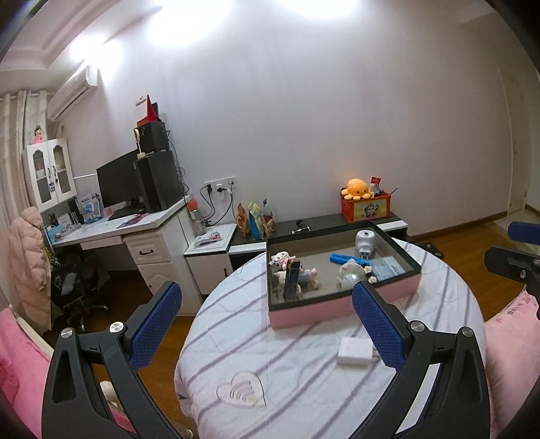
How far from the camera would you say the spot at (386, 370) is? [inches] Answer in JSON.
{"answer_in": 7.6}

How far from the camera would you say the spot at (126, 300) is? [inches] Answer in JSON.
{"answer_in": 59.9}

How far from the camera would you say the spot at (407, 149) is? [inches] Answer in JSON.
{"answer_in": 51.1}

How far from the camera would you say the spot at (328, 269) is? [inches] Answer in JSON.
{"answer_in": 17.3}

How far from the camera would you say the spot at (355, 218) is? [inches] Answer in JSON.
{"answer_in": 51.4}

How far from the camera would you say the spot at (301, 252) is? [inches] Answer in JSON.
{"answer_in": 20.6}

